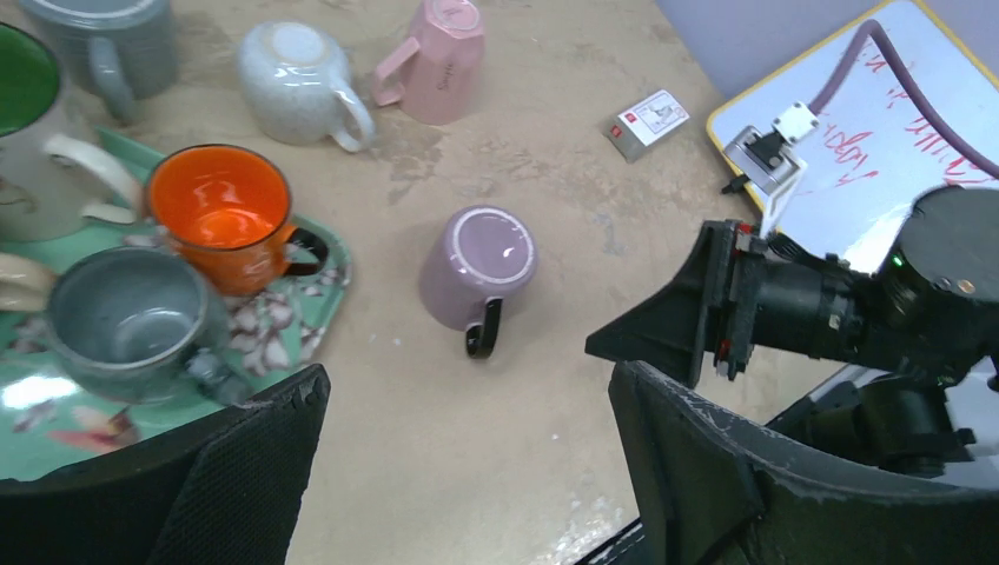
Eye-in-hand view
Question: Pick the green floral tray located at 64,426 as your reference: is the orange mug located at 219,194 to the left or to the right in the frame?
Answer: right

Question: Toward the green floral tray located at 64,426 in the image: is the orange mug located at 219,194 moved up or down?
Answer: down

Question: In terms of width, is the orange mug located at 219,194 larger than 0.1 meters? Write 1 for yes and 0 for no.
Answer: 0

